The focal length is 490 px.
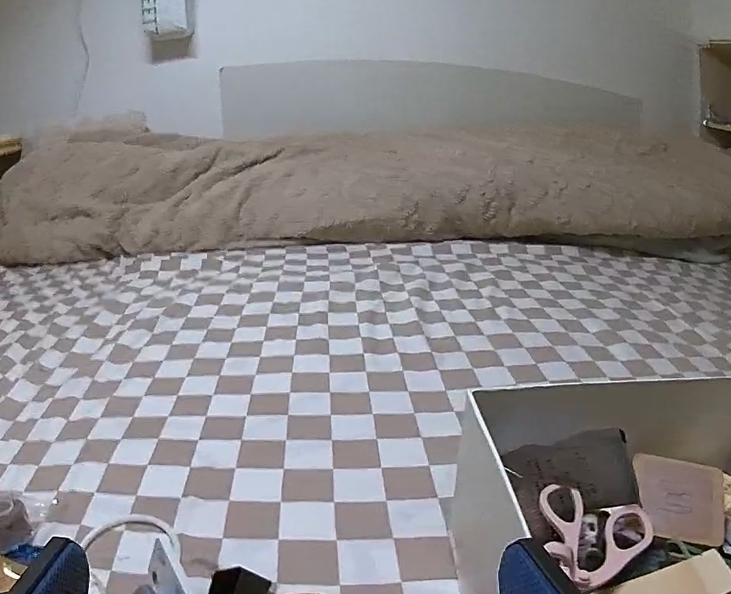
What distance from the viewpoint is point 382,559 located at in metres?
0.281

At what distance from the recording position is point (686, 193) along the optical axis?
91.4cm

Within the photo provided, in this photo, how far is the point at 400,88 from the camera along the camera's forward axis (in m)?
1.164

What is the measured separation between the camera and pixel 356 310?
66.0 centimetres

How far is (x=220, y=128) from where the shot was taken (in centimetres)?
118.2

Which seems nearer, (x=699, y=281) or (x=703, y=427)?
(x=703, y=427)

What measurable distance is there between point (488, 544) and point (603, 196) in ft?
2.920

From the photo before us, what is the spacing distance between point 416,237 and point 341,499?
0.687m

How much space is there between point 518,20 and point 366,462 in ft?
4.018

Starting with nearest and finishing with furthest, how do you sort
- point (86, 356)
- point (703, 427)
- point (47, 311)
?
point (703, 427) < point (86, 356) < point (47, 311)

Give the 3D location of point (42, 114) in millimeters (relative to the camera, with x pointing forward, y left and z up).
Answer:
(1110, 883, 586)

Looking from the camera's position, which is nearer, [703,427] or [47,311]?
[703,427]

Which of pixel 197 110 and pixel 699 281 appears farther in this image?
pixel 197 110

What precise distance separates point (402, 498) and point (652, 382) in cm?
20.1

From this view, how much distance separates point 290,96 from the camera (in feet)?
3.808

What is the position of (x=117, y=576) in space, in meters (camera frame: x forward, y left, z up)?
(0.251, 0.163, -0.180)

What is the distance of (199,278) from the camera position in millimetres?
782

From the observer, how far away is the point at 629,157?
103.5 cm

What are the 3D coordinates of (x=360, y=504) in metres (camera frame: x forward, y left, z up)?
(0.330, 0.001, -0.149)

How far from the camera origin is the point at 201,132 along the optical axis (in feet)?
3.879

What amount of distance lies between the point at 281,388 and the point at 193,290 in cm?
32.3

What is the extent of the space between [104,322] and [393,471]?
49.4 cm

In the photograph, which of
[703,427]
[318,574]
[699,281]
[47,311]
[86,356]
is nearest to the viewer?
[318,574]
